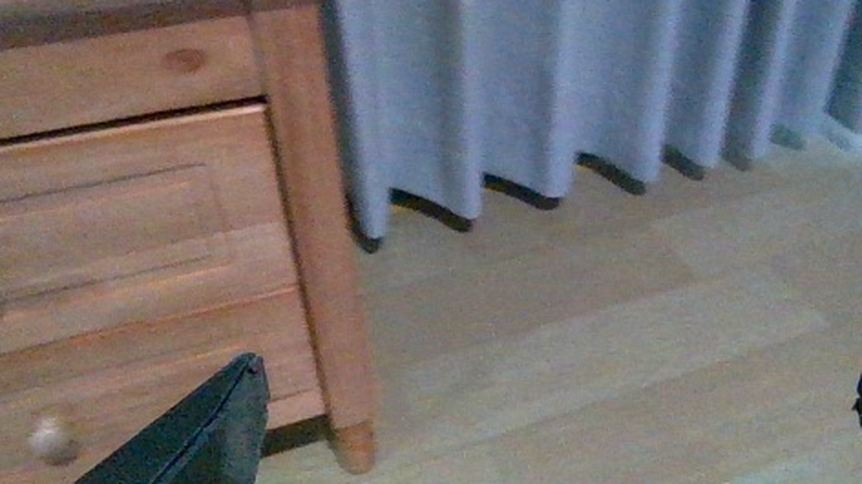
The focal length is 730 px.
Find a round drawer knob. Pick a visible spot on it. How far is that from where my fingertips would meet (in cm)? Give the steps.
Where the fingertips would meet: pixel (556, 382), depth ≈ 10.0 cm
Round drawer knob: pixel (53, 446), depth ≈ 52.3 cm
Forward = object depth - fingertip depth = 52.3 - 10.0 = 42.3 cm
Right of the fingertips ≈ -33.1 cm
Down from the fingertips ≈ 14.3 cm
Total distance = √(forward² + right² + down²) = √(42.3² + (-33.1)² + 14.3²) = 55.6 cm
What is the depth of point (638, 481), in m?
0.700
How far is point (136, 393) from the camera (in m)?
0.530
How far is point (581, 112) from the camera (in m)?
0.984
